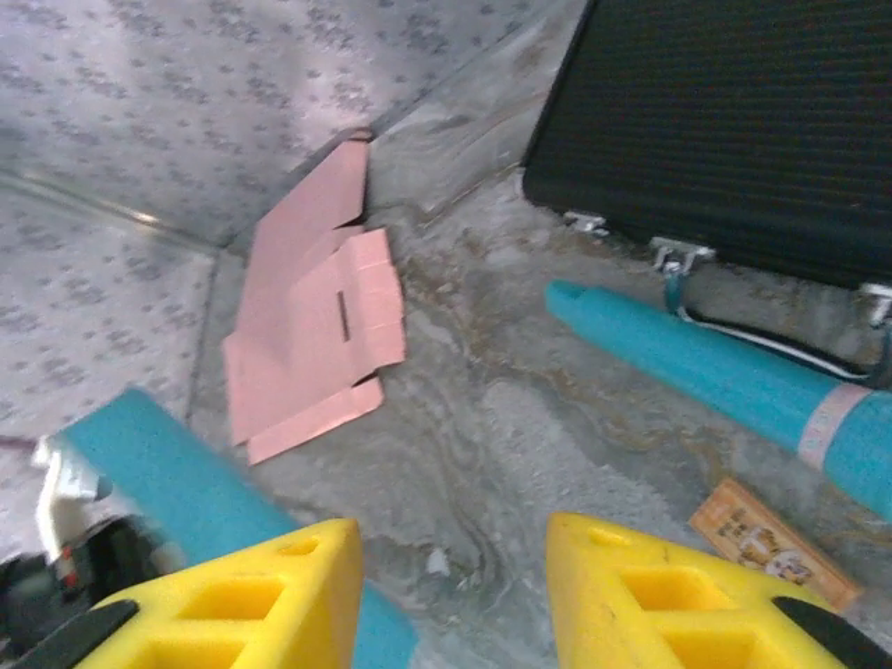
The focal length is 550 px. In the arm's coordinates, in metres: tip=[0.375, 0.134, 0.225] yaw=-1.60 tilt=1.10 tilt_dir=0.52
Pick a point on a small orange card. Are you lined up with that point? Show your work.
Small orange card: pixel (732, 519)
Going straight down, the gripper lands at: (804, 555)
Gap right in the picture ≈ -0.024 m
Gap up in the picture ≈ 0.015 m
Picture right, in the arm's axes = (cos(yaw), sin(yaw)) = (cos(-1.60), sin(-1.60)) = (-0.029, -1.000)
Picture up, in the arm's axes = (-sin(yaw), cos(yaw)) = (1.000, -0.029)
Move = gap right × picture right + gap up × picture up = -0.024 × (-0.029, -1.000) + 0.015 × (1.000, -0.029) = (0.016, 0.024) m
Goal = tip + move = (0.375, 0.134) + (0.016, 0.024) = (0.391, 0.158) m
Length of the move = √(0.016² + 0.024²) = 0.029 m
Lined up (within 0.02 m)? 0.029 ≥ 0.02, so no
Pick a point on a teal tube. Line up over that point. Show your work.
Teal tube: pixel (770, 393)
Going straight down, the gripper lands at: (804, 555)
Gap right in the picture ≈ 0.009 m, after correcting for the viewing angle (in raw pixels, the point is left of the landing spot)
Gap up in the picture ≈ 0.059 m
Picture right, in the arm's axes = (cos(yaw), sin(yaw)) = (cos(-1.60), sin(-1.60)) = (-0.029, -1.000)
Picture up, in the arm's axes = (-sin(yaw), cos(yaw)) = (1.000, -0.029)
Move = gap right × picture right + gap up × picture up = 0.009 × (-0.029, -1.000) + 0.059 × (1.000, -0.029) = (0.059, -0.011) m
Goal = tip + move = (0.375, 0.134) + (0.059, -0.011) = (0.434, 0.123) m
Length of the move = √(0.059² + (-0.011)²) = 0.060 m
Lined up before the move (within 0.02 m)? 0.060 ≥ 0.02, so no
